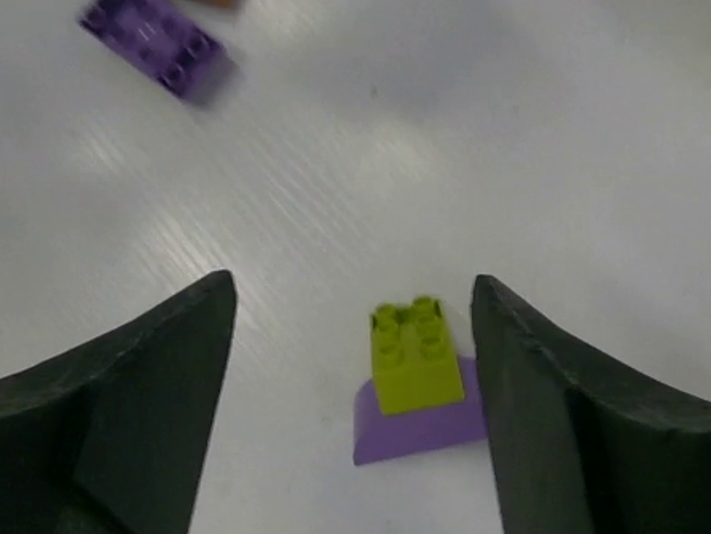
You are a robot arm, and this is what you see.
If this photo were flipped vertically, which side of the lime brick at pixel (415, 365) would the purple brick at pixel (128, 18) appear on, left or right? left
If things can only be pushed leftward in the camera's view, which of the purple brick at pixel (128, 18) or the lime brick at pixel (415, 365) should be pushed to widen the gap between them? the purple brick
